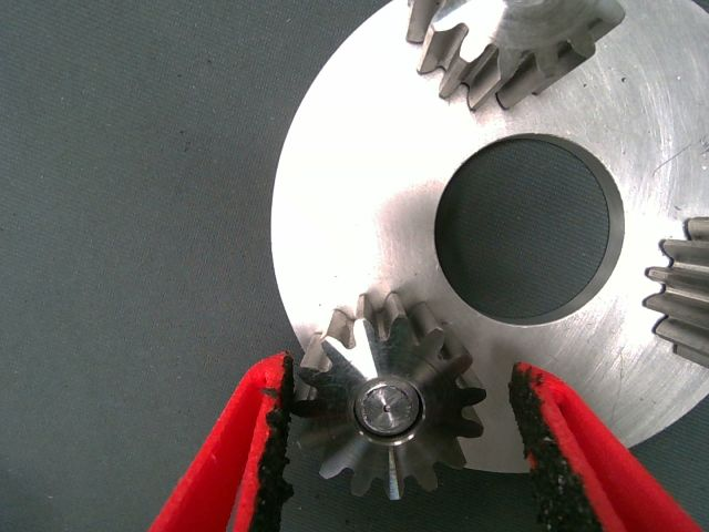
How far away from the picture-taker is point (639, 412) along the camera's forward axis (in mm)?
120

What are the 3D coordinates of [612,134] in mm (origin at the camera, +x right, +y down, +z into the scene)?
(63, -35, 108)

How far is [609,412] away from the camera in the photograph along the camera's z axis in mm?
120

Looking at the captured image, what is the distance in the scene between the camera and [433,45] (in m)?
0.10

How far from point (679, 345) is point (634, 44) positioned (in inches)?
3.07

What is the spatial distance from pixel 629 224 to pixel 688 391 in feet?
0.16

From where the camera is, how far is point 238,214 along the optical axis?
0.424ft

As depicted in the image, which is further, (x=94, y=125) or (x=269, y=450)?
(x=94, y=125)

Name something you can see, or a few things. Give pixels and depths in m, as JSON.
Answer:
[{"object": "small gear", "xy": [389, 407], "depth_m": 0.088}, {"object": "plate", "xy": [356, 221], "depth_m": 0.113}]

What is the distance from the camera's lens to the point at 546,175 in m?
0.13

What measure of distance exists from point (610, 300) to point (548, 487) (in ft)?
0.20

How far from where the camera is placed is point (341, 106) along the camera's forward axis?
0.11 meters

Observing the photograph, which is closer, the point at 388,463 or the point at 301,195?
the point at 388,463

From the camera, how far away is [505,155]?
12.7cm

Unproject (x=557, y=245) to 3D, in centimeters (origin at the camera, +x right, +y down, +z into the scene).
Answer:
(5.9, -0.8, 12.9)

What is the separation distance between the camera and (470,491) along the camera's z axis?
0.14 m

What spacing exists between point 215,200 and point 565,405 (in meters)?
0.11

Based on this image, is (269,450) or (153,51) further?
(153,51)
